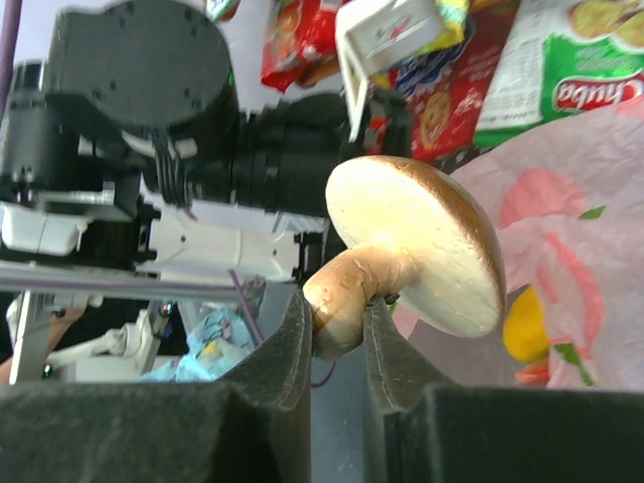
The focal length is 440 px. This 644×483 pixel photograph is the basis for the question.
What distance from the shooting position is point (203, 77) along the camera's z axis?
16.9 centimetres

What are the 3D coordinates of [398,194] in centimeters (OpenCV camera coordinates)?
(2.5, -1.5, 14.0)

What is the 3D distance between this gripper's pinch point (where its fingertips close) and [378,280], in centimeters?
1.6

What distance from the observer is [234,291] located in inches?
38.57

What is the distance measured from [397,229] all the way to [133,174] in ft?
0.547

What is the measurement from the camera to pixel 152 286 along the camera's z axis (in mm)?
885

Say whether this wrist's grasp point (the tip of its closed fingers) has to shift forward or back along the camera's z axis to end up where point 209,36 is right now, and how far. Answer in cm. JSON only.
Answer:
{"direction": "forward", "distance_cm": 2.3}

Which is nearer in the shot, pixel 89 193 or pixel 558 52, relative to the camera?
pixel 89 193

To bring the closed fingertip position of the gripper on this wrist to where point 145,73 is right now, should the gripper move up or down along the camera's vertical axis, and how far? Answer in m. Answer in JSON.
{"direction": "up", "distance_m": 0.083}

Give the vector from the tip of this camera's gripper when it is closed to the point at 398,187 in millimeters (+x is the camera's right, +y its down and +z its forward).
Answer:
(18, -38, -10)

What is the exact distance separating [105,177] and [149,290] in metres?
0.692

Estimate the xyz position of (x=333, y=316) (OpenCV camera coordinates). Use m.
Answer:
(0.003, 0.021, 0.122)

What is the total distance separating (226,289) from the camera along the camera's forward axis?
0.971 metres

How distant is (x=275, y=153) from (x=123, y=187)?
86mm

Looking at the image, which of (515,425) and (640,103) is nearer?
(515,425)

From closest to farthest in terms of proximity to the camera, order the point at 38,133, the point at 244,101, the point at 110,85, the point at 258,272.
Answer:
the point at 110,85 → the point at 38,133 → the point at 258,272 → the point at 244,101

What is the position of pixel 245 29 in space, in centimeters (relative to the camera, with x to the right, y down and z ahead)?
(-12.8, -35.4, 73.7)

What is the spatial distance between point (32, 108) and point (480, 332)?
0.239m

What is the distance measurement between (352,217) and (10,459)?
0.138 m

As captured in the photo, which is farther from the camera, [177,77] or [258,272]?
[258,272]

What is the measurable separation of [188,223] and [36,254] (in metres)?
0.152

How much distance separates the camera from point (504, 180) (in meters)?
0.362

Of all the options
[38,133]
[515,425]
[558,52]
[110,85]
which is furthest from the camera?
[558,52]

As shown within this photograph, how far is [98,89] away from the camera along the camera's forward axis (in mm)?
164

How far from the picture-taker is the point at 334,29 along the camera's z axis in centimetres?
46.7

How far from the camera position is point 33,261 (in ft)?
1.400

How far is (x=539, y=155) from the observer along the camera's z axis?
34.2cm
